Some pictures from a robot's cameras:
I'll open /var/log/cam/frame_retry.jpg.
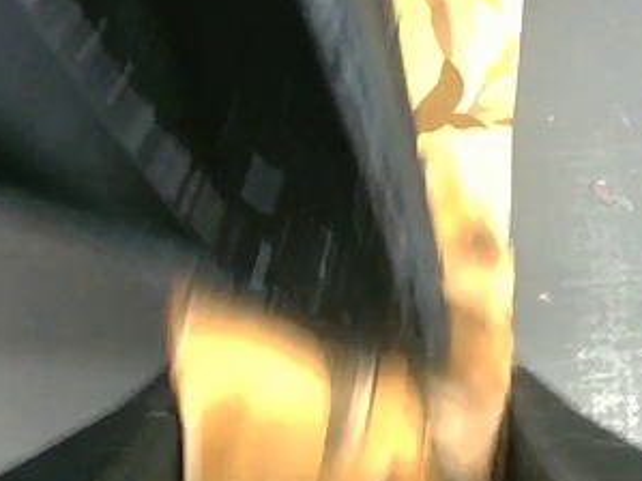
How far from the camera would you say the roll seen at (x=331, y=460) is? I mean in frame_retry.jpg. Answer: Approximately 10.7cm
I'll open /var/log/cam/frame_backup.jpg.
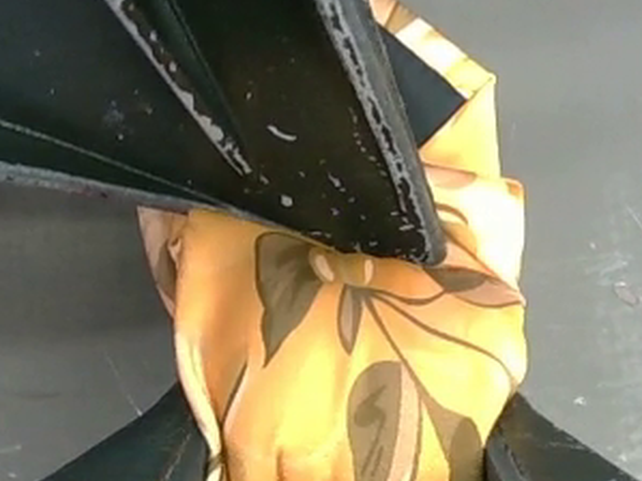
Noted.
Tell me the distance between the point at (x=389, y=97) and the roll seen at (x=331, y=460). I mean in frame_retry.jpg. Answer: Approximately 4.9cm
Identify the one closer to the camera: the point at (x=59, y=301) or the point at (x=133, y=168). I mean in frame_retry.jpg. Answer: The point at (x=133, y=168)
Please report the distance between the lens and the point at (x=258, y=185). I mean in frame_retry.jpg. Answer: Approximately 9.4cm
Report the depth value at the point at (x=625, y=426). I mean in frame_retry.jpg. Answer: Approximately 14.7cm
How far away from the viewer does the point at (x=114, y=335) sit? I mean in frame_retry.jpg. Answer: Approximately 15.0cm
